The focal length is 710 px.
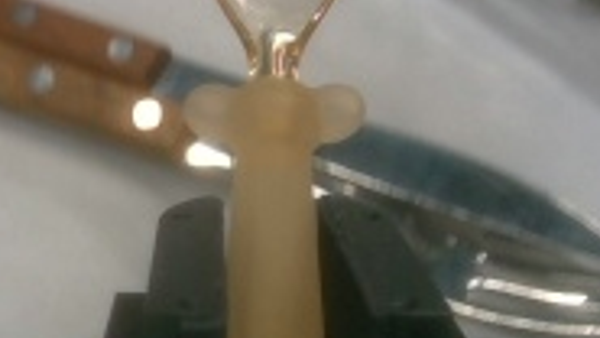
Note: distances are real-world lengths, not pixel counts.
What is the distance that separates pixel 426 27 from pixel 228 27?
50 millimetres

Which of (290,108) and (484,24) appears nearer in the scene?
(290,108)

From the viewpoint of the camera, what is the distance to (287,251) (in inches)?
3.13

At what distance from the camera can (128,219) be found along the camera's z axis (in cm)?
15.3

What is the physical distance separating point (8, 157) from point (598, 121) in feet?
0.456

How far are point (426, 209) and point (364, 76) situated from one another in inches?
1.69

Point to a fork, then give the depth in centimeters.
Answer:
(556, 281), 15.0 centimeters

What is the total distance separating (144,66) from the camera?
15.8 cm

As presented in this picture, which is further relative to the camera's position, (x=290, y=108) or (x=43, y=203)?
(x=43, y=203)

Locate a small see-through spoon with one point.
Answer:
[274, 24]

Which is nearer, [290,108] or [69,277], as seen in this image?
[290,108]

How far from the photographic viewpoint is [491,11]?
7.54 inches

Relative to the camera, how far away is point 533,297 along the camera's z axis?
150 mm

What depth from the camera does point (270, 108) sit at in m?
0.085

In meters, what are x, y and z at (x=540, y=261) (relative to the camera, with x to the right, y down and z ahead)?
(0.048, 0.019, 0.149)

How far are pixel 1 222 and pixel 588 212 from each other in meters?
0.130

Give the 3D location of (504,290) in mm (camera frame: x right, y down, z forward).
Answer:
(41, 25, 150)

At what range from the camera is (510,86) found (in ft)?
0.592

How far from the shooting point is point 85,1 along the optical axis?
7.19 inches
